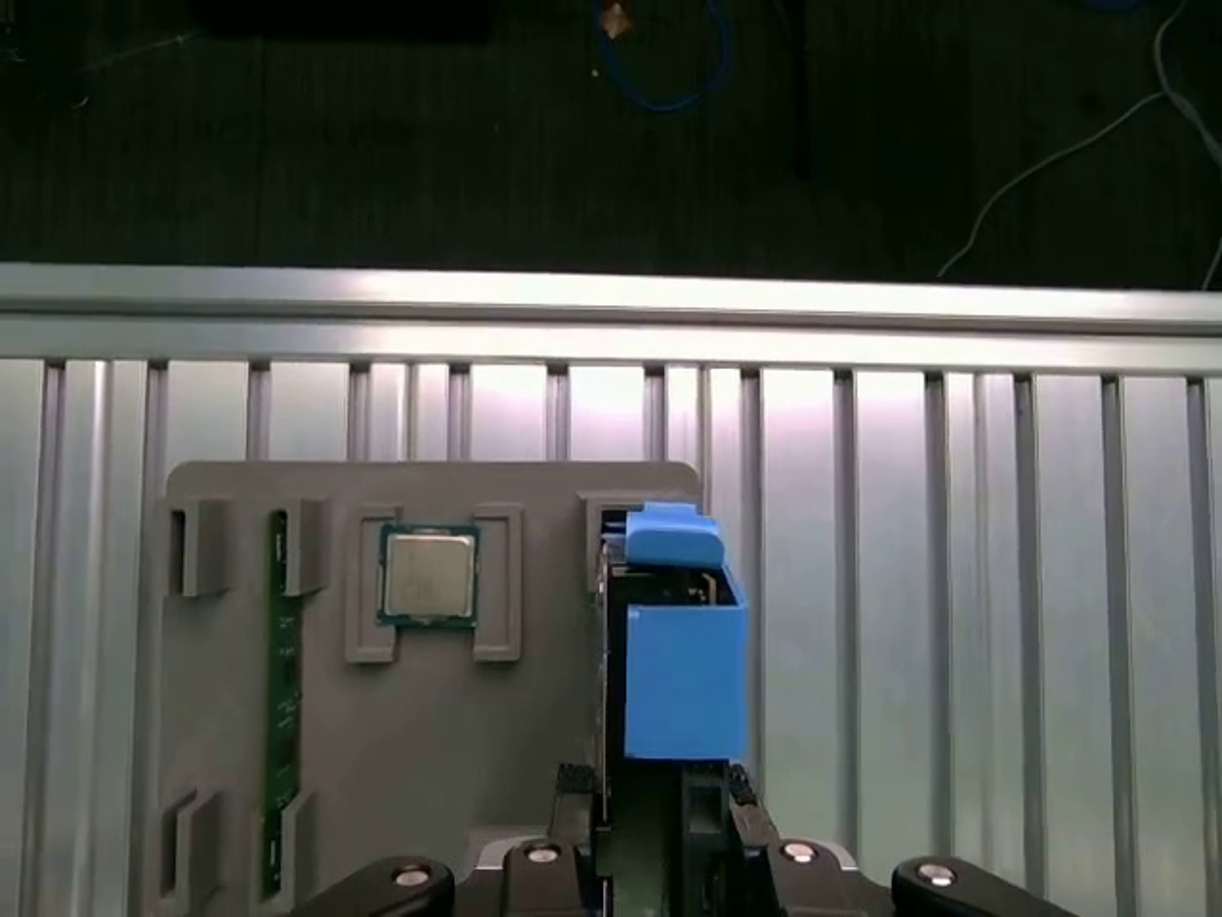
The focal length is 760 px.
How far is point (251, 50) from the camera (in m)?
1.118
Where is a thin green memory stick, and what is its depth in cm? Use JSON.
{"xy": [281, 755], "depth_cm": 26.9}
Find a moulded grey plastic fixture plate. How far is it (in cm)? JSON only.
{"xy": [440, 734], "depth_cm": 28.6}
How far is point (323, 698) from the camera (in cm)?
28.3
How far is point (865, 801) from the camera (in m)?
0.303
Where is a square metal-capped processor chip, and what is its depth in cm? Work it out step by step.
Pixel: (430, 562)
Opposite edges: (427, 626), (430, 525)
Apparent size = √((430 − 427)² + (626 − 525)²) = 101 px
Physical size ≈ 3.7 cm
Depth = focal length × physical size / apparent size = 760 × 3.7 / 101 = 27.8 cm
